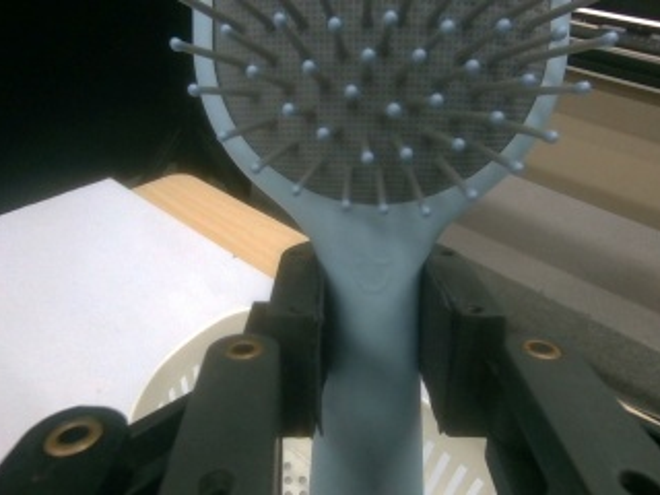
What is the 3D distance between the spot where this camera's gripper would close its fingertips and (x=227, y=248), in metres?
0.36

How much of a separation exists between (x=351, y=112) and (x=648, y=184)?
1.62 meters

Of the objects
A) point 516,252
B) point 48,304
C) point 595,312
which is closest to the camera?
point 48,304

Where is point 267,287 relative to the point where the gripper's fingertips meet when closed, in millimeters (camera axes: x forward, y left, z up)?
(287, 64, -29)

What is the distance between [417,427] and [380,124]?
2.51 inches

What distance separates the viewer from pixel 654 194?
137.6 cm

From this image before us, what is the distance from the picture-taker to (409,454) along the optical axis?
95mm

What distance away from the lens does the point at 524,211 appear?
208.8 centimetres

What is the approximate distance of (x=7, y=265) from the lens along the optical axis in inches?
14.88

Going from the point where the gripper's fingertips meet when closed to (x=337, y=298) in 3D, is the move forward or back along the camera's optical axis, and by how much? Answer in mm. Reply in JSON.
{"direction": "back", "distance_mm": 22}

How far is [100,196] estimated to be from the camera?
1.576 ft

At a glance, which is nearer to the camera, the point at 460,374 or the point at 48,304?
the point at 460,374

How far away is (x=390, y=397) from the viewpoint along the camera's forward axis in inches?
3.60

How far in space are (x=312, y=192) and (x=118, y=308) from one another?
322 mm

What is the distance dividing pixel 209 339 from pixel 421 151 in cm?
16.4

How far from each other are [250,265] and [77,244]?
160mm

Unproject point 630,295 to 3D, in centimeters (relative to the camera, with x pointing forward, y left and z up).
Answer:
(164.5, -110.3, -17.8)

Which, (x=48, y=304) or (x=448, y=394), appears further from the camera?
(x=48, y=304)

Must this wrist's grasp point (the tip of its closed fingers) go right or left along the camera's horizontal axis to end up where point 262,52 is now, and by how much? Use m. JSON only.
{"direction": "left", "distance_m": 0.020}

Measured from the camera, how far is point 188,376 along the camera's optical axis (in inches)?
8.44

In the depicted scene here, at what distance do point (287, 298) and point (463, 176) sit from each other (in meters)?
0.04

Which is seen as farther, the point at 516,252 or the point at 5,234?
the point at 516,252

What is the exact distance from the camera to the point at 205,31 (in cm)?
8.2

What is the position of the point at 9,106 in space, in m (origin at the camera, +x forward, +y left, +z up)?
(0.708, 0.513, 0.226)

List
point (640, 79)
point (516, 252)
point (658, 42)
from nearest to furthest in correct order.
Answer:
point (640, 79), point (658, 42), point (516, 252)

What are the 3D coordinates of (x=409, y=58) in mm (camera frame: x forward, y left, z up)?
(77, -14, 32)

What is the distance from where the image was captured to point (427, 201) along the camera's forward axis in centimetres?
8.5
